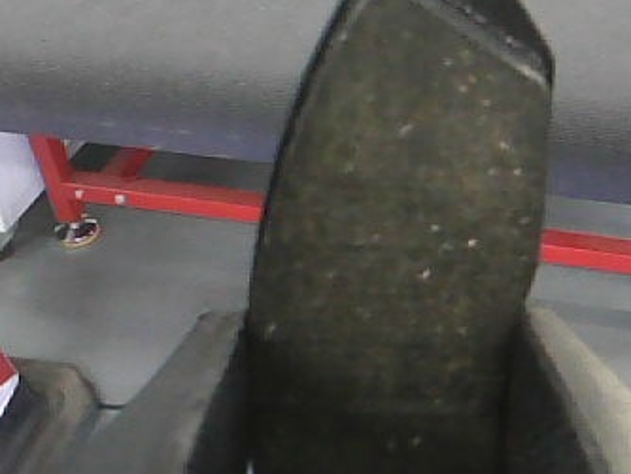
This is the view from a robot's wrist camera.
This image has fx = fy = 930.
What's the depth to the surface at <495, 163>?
0.110 m.

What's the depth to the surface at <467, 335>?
0.114 m.

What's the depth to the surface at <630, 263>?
1.523 m.

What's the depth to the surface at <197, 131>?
0.750 m.

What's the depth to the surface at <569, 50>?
0.704 m.

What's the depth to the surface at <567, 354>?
0.105 m.

